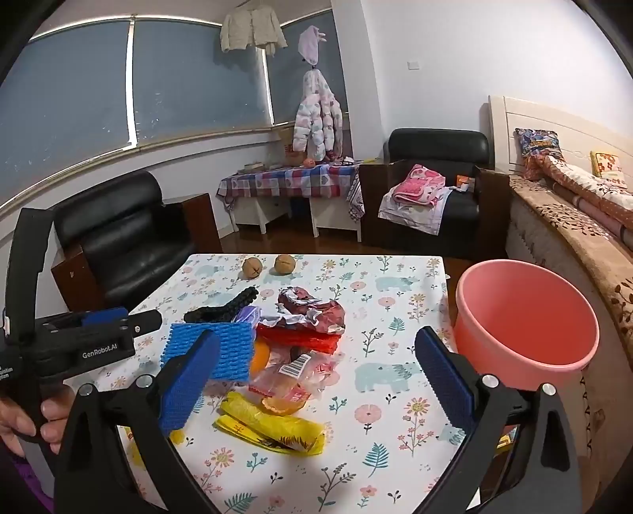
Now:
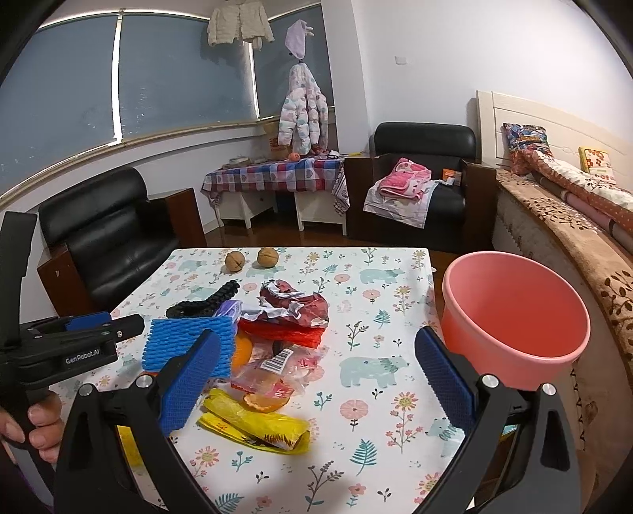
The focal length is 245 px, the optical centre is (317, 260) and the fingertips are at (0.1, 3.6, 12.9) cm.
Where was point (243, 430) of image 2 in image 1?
[259, 432]
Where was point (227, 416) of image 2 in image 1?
[244, 418]
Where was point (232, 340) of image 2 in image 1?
[251, 345]
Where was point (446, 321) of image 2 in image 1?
[458, 328]
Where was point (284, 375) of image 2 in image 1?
[302, 380]
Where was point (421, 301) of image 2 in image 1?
[435, 309]
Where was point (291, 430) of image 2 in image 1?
[307, 432]
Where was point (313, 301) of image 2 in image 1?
[330, 308]
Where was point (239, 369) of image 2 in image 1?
[257, 373]
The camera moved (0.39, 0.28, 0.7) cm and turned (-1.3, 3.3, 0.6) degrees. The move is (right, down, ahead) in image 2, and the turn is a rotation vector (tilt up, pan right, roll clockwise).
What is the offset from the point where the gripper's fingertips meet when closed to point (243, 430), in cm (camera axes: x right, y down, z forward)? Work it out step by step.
Same point in image 1: (259, 432)
Lens distortion: too large to triangulate
Depth: about 15.6 cm
Right of the camera: about -6.0 cm
Down from the camera: about 13.8 cm
Offset = (right, down, depth) - fingertips = (-6.0, 13.8, 15.6) - (0.1, 3.6, 12.9) = (-6.1, 10.2, 2.7) cm
Between the fingers? no
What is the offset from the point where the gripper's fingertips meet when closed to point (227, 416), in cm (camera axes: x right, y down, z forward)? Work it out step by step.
Same point in image 1: (244, 418)
Lens distortion: too large to triangulate
Depth: about 15.7 cm
Right of the camera: about -7.3 cm
Down from the camera: about 12.5 cm
Offset = (right, down, depth) - fingertips = (-7.3, 12.5, 15.7) - (0.1, 3.6, 12.9) = (-7.4, 8.9, 2.8) cm
Between the fingers? no
